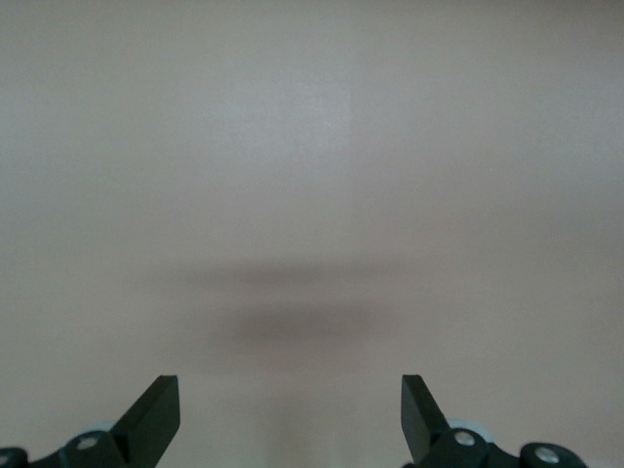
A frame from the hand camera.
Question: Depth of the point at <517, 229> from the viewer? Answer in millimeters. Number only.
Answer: 605

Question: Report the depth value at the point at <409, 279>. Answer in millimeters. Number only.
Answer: 610

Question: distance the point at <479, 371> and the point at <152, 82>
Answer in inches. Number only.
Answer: 27

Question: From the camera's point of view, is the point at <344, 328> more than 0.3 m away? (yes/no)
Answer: Yes.

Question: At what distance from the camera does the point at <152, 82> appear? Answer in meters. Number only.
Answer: 0.55

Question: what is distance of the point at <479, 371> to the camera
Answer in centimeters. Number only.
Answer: 64

